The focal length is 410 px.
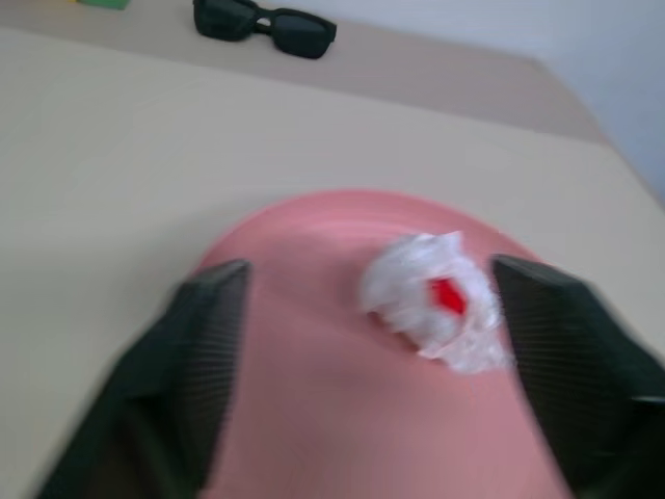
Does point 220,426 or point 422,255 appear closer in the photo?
point 220,426

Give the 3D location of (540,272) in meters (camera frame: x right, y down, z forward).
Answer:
(0.044, 0.005, 0.085)

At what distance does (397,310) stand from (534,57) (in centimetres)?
50.5

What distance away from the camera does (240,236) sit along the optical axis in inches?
7.76

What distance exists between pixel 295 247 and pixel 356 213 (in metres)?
0.04

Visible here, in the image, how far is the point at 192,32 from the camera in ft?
1.33

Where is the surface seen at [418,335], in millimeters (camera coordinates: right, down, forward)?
(40, 38, 182)

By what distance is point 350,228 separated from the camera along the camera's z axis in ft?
0.71

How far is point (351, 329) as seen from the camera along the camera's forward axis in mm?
184

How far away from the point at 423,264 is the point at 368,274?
29 millimetres

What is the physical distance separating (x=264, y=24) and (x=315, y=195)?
11.08 inches

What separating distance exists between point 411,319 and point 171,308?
12.9cm

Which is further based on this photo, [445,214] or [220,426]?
[445,214]

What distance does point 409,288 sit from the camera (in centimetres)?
18.2

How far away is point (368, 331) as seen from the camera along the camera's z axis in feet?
0.61

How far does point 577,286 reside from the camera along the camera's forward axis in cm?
7.4

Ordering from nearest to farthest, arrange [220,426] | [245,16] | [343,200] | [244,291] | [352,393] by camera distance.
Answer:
[220,426] < [244,291] < [352,393] < [343,200] < [245,16]

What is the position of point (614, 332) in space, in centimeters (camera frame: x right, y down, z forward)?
(4.6, 1.3, 6.6)

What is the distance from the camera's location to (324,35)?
408 millimetres

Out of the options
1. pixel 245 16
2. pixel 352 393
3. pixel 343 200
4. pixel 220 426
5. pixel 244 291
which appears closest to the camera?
pixel 220 426

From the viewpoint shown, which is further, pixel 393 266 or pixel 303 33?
pixel 303 33

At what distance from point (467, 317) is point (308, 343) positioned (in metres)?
0.07

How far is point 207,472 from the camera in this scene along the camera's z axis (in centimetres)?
7.2
